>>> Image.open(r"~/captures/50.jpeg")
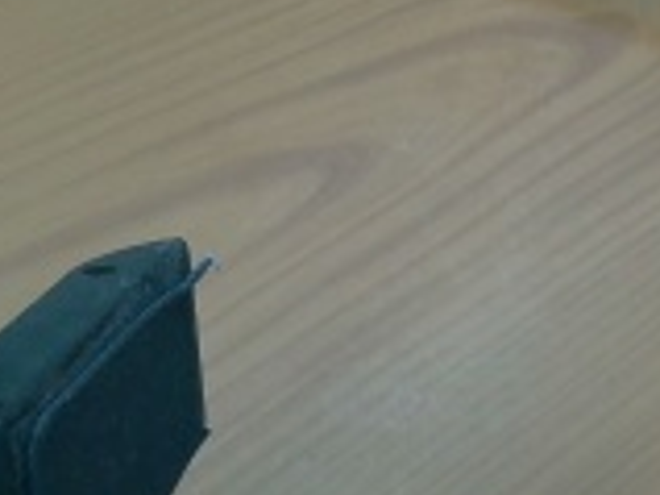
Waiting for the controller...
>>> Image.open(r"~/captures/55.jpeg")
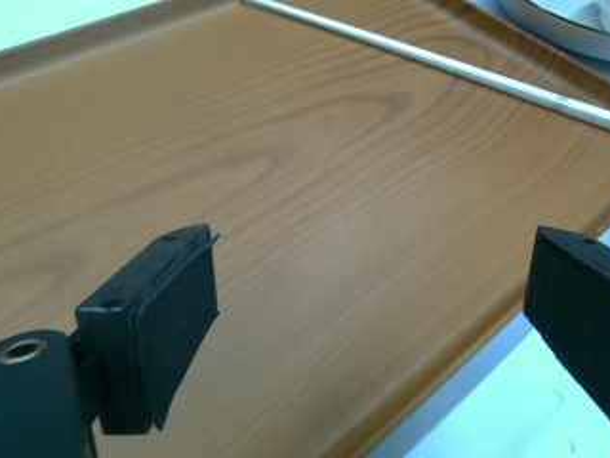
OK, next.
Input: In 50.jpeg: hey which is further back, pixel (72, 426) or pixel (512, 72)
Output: Pixel (512, 72) is the farther one.
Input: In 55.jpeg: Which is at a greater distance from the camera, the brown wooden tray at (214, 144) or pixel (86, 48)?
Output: Pixel (86, 48), I'd say.
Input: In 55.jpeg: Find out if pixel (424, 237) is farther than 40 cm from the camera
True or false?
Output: false
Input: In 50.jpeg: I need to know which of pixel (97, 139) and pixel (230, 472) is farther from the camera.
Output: I think pixel (97, 139).
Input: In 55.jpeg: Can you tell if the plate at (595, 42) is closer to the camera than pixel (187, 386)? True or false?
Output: false
